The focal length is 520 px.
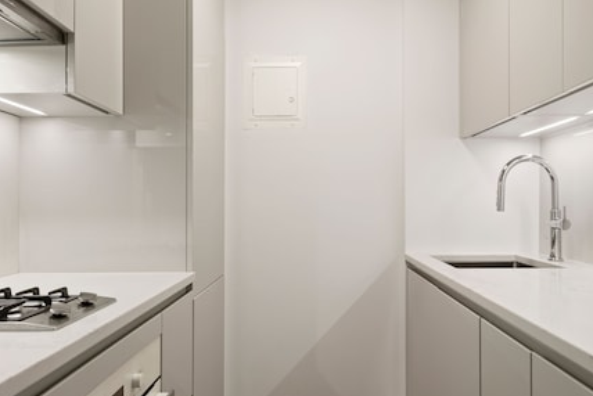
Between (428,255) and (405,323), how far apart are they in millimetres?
404

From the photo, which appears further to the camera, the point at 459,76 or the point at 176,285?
the point at 459,76

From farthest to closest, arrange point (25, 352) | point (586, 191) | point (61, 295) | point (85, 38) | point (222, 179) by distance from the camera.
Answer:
point (222, 179) > point (586, 191) > point (85, 38) > point (61, 295) > point (25, 352)

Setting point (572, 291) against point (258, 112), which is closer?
point (572, 291)

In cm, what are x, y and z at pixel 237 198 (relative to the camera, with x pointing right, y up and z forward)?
(-29, 0, 258)

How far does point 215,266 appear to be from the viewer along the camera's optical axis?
229cm

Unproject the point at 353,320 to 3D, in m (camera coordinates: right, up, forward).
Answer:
(0.29, -0.61, 2.57)

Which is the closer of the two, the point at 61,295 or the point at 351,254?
the point at 61,295

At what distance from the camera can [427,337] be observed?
2.04 m

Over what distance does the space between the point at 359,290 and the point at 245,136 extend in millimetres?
952

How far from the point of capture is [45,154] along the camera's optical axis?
6.14ft

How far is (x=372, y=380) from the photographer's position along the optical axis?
8.42 ft

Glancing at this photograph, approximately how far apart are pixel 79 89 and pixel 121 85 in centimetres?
33

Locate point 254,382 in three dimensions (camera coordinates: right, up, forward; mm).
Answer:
(-210, -923, 2586)

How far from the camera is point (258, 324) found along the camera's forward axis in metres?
2.58

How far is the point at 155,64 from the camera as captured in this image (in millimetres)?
1858

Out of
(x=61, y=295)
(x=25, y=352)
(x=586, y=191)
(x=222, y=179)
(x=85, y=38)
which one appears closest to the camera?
(x=25, y=352)

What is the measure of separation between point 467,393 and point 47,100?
153 centimetres

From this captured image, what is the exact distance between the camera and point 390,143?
8.48 ft

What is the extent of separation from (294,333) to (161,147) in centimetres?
121

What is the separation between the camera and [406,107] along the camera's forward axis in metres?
2.53

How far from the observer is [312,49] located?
2.61 m

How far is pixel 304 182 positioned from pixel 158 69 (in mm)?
978
